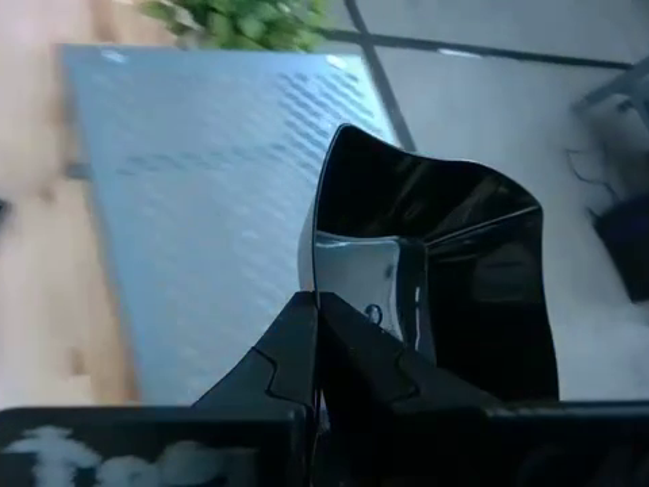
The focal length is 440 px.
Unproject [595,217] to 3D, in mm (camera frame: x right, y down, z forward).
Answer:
(1364, -134, 2358)

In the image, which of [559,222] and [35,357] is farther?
[559,222]

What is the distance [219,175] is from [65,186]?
0.186 meters

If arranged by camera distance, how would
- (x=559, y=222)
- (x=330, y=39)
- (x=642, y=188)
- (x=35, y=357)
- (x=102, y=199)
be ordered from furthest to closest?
(x=642, y=188)
(x=559, y=222)
(x=330, y=39)
(x=35, y=357)
(x=102, y=199)

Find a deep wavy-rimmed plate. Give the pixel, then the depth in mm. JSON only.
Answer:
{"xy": [448, 272], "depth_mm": 159}

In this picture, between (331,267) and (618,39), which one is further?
(618,39)

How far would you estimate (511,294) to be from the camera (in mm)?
149

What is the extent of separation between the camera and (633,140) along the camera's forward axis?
2.668m

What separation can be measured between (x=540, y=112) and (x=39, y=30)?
8.333 ft

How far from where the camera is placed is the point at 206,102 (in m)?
0.279

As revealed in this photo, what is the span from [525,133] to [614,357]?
3.658ft

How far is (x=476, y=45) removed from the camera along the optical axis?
234.6 cm

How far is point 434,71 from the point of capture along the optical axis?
83.53 inches

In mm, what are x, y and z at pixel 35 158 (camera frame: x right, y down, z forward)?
(-248, -73, 355)

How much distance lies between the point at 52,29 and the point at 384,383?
490mm

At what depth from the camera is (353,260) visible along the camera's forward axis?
15.1 centimetres

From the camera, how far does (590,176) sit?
246.7 cm

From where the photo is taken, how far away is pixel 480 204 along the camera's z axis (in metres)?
0.154
